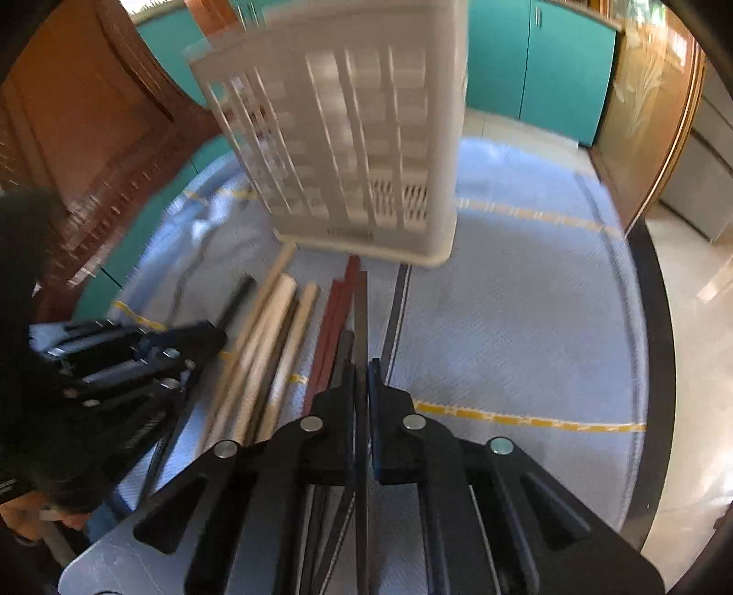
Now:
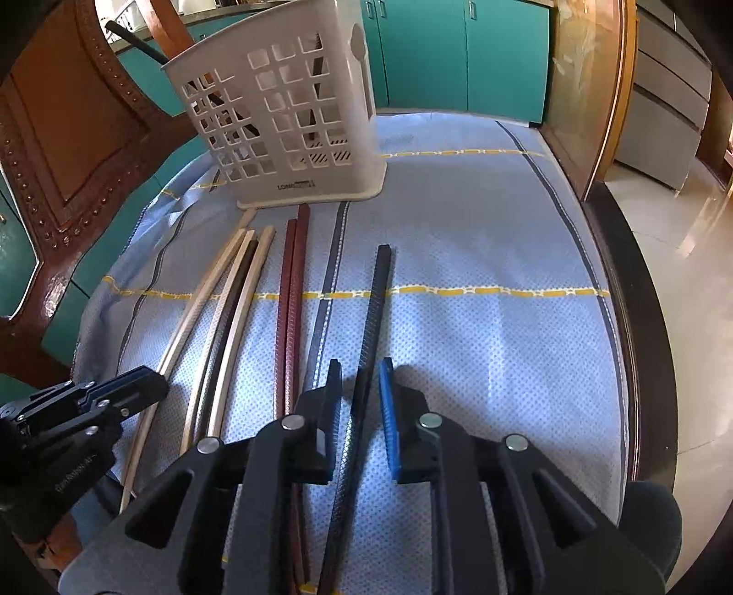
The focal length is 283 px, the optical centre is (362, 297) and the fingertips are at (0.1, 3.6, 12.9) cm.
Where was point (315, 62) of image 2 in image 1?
[408, 92]
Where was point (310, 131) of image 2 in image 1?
[380, 176]
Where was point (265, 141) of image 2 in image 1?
[318, 176]
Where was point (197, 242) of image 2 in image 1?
[224, 279]
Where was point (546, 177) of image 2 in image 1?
[621, 269]
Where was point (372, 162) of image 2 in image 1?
[446, 222]
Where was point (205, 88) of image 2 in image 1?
[243, 97]
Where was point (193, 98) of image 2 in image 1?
[225, 105]
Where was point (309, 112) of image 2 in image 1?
[384, 153]
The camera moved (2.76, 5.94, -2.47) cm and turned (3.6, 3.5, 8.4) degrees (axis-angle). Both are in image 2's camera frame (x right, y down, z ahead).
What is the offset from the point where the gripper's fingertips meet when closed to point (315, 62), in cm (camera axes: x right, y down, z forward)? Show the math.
In image 1: (408, 92)
Lens distortion: too large to triangulate
Depth ≈ 11.9 cm
Right of the camera ≈ -2.7 cm
Down from the camera ≈ -13.6 cm
From the fingertips = (right, down, depth) - fingertips = (-2.7, -13.6, 11.9) - (0.1, 3.6, 12.9) = (-2.8, -17.2, -1.0) cm
Would closing now pinch that exact spot? no
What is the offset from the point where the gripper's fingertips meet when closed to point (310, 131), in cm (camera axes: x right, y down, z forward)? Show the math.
In image 1: (380, 176)
Lens distortion: too large to triangulate
Depth ≈ 16.2 cm
Right of the camera ≈ -3.4 cm
Down from the camera ≈ -11.0 cm
From the fingertips = (right, down, depth) - fingertips = (-3.4, -11.0, 16.2) - (0.1, 3.6, 12.9) = (-3.5, -14.6, 3.3) cm
Would closing now pinch that exact spot? no
